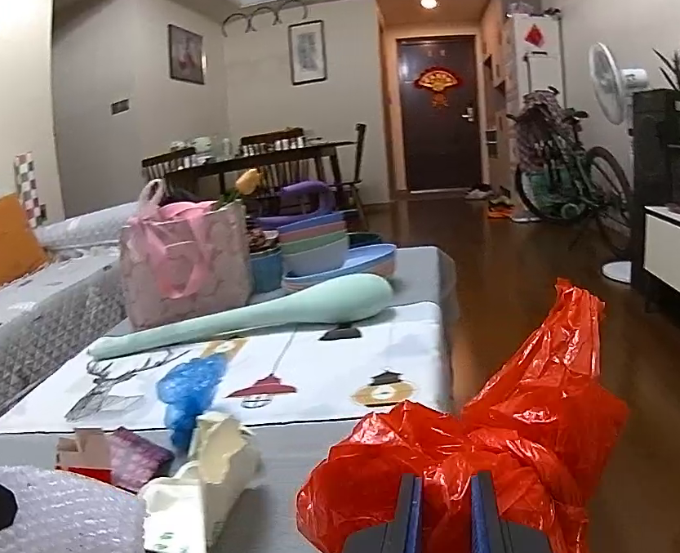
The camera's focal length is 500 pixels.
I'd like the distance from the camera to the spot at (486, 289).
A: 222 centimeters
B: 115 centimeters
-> A
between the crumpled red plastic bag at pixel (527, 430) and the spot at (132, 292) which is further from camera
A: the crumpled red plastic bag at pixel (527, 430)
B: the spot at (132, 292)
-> B
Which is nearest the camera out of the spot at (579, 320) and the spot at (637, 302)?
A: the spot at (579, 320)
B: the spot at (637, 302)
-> A
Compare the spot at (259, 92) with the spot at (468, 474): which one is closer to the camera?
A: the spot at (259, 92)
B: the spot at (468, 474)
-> B
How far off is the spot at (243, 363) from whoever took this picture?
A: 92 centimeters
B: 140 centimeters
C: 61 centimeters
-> C
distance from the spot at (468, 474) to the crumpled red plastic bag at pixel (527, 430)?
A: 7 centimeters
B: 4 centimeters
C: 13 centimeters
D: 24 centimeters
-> B
